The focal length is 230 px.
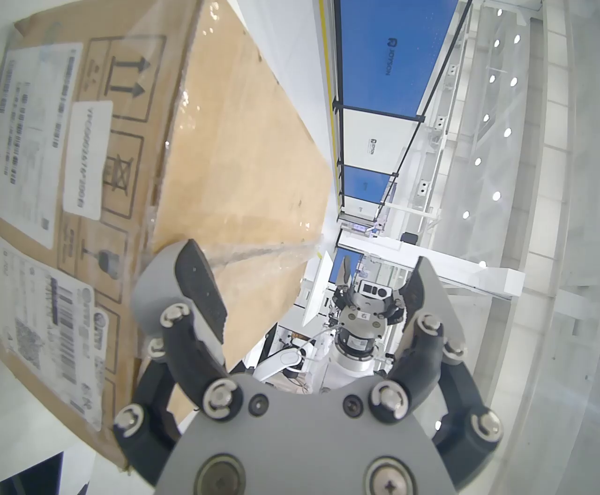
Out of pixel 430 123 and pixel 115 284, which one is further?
pixel 430 123

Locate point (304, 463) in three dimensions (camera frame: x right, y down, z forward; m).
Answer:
(-0.001, 0.050, 0.049)

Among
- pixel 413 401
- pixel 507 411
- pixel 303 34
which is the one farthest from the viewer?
pixel 507 411

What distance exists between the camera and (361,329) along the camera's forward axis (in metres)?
0.348

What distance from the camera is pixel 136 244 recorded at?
8.9 cm

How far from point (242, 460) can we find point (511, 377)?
6.215 meters

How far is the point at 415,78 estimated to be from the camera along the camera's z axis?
2.204 m

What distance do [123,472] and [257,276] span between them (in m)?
0.145

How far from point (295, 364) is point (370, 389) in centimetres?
212.1

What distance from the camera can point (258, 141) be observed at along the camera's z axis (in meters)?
0.138

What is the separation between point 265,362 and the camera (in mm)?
1957

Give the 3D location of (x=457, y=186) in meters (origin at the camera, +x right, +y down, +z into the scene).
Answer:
(3.989, -1.600, 5.805)

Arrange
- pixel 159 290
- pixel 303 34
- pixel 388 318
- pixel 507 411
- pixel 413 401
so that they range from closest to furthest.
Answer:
pixel 413 401
pixel 159 290
pixel 388 318
pixel 303 34
pixel 507 411

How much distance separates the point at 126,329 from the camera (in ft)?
0.313

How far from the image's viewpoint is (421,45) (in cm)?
187.6

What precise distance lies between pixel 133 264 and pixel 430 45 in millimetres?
2763

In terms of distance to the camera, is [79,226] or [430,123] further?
[430,123]

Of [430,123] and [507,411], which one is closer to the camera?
[507,411]

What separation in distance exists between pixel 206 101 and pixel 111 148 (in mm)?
43

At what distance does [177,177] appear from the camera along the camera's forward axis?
9.1 centimetres

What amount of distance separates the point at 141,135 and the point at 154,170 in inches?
0.57

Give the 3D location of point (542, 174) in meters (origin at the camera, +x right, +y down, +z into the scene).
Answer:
(4.610, -1.432, 4.019)

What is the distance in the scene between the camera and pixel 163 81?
0.078 meters
